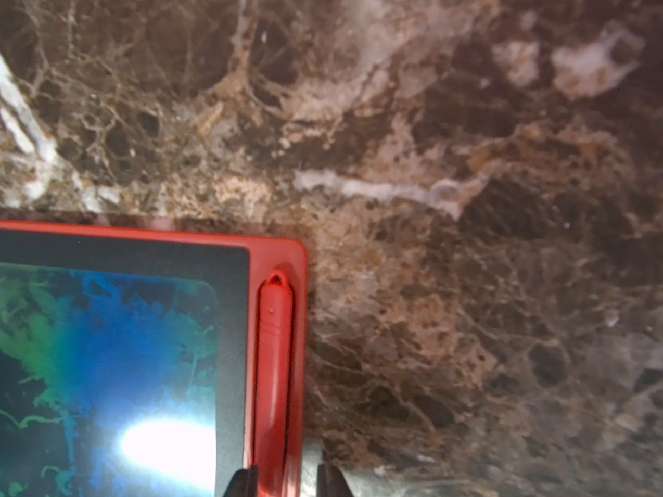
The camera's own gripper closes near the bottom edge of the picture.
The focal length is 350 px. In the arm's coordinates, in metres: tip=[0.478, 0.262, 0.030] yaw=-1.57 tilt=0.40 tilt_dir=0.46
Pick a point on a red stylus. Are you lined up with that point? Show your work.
Red stylus: pixel (271, 379)
Where the gripper would land: (286, 476)
Offset right in the image ≈ -0.004 m
Offset up in the image ≈ 0.027 m
Image right, in the arm's axes = (cos(yaw), sin(yaw)) = (cos(-1.57), sin(-1.57)) = (0.001, -1.000)
Image up, in the arm's axes = (-sin(yaw), cos(yaw)) = (1.000, 0.001)
Move = offset right × image right + offset up × image up = -0.004 × (0.001, -1.000) + 0.027 × (1.000, 0.001) = (0.027, 0.004) m
Target = tip + move = (0.478, 0.262) + (0.027, 0.004) = (0.505, 0.266) m
Length of the move = √(0.027² + 0.004²) = 0.027 m
Lined up (within 0.02 m)? 0.027 ≥ 0.02, so no
